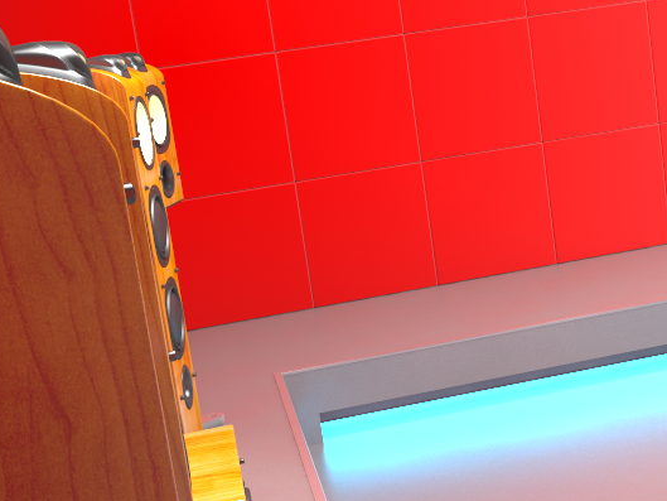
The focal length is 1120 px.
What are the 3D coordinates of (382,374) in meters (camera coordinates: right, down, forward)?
(0.16, 0.40, 3.63)

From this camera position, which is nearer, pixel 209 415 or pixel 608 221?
pixel 209 415

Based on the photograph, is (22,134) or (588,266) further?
(588,266)

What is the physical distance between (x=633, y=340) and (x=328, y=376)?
104 centimetres

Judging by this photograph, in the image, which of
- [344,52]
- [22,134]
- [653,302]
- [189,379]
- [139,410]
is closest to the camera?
[22,134]

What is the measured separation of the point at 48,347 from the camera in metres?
0.46

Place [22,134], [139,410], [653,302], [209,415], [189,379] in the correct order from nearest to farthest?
[22,134] < [139,410] < [189,379] < [209,415] < [653,302]

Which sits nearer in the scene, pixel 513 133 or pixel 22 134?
pixel 22 134

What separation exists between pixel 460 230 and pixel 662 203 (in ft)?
2.82

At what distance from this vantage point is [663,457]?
311 centimetres

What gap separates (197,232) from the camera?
4.27 m

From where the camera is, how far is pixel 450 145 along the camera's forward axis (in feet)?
14.3

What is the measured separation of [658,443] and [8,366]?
3.00 meters

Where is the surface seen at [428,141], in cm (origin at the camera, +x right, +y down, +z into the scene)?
(37, -42, 434)

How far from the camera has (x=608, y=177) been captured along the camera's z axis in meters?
4.47

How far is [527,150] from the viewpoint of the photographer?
14.4 feet

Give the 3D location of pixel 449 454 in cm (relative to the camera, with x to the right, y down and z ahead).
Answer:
(35, 61, 337)

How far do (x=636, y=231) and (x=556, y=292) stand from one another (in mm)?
665

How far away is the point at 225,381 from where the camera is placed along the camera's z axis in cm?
360

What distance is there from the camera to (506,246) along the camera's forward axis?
14.6 feet

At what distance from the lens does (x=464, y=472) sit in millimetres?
3226

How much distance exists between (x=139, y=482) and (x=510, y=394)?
3425 mm

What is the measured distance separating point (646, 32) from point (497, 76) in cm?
64
